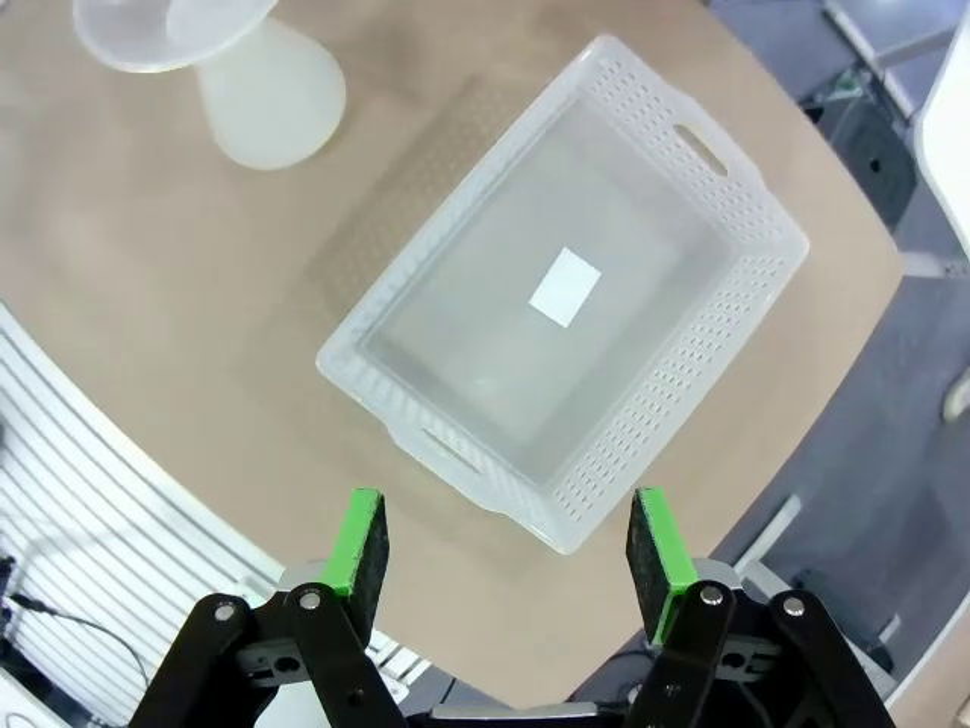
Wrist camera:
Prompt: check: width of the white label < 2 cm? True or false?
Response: False.

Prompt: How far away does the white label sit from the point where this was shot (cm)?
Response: 41.5 cm.

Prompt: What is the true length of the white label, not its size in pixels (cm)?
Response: 5.3 cm.

